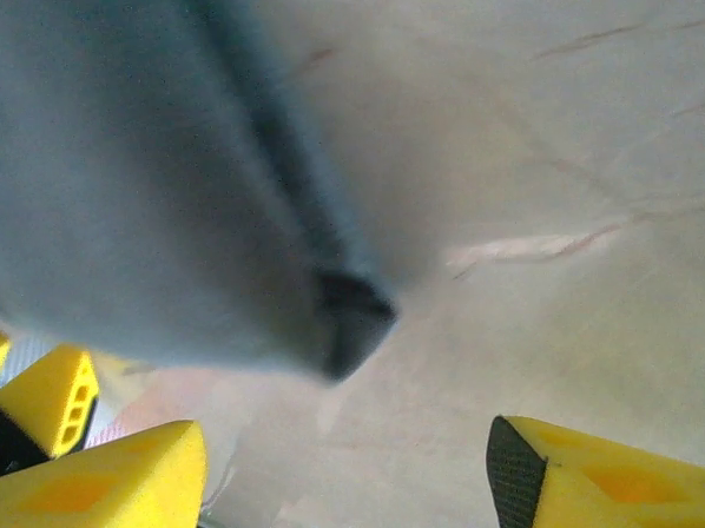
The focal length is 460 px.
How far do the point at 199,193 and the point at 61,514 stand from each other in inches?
2.84

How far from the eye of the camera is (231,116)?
0.096 metres

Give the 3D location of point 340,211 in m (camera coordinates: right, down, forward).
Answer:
(-0.003, -0.011, 0.097)

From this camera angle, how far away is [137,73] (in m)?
0.099

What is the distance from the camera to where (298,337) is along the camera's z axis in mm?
119

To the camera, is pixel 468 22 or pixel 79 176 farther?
pixel 79 176

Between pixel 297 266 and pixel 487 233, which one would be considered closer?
pixel 487 233

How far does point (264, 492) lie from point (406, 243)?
20.9cm

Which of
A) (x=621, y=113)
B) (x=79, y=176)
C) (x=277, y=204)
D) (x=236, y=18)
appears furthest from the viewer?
(x=79, y=176)

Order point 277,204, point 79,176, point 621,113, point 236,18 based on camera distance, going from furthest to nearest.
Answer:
point 79,176, point 277,204, point 236,18, point 621,113

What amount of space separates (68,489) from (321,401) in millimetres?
92

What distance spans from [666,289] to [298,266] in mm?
71

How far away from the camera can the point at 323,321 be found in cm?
11.3

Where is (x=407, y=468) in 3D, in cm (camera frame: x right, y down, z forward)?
(1.8, 6.7, 15.2)

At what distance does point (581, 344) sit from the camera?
0.088 m

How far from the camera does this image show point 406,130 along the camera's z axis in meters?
0.080

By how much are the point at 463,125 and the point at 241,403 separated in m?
0.154

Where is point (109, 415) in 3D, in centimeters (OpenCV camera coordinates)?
(-17.9, 11.1, 33.1)

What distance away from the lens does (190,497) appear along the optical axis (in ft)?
0.276

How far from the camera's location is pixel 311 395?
15.4cm

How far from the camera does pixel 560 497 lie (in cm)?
6.5

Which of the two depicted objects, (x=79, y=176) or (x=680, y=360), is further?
(x=79, y=176)

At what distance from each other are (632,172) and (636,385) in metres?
0.044
